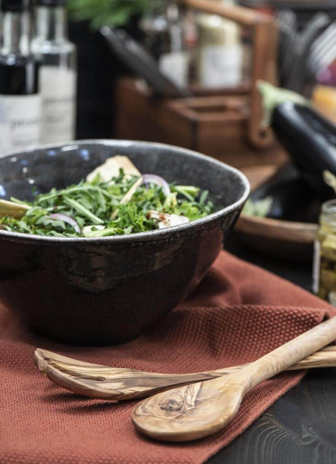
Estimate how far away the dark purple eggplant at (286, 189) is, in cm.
129.0
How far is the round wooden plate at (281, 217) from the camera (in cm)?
121.2
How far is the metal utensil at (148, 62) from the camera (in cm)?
158.8
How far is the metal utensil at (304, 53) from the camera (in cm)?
167.9
